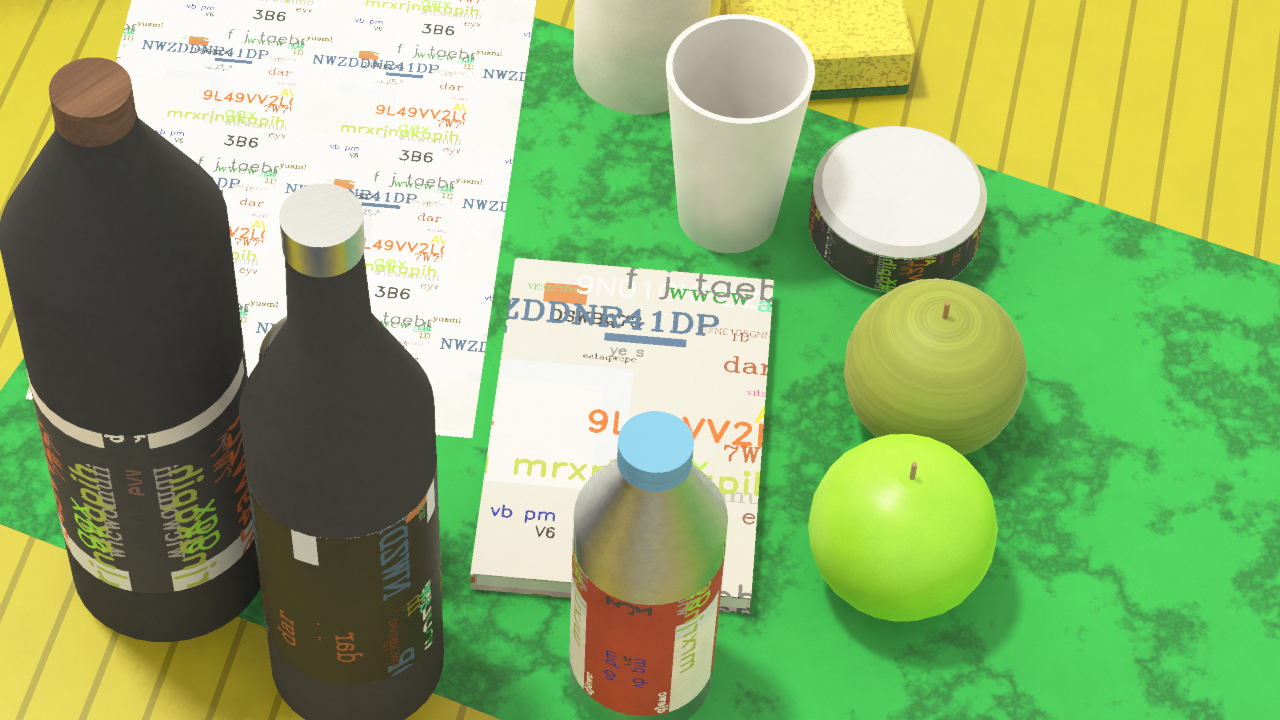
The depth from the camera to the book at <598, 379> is 1.36 m.
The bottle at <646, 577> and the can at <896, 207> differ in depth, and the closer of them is the bottle.
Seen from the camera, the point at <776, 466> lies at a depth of 1.34 m.
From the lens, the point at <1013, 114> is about 1.49 m away.
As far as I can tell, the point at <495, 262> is 1.41 m from the camera.
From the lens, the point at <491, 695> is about 1.26 m away.
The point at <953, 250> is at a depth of 1.39 m.
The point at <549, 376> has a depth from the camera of 1.36 m.
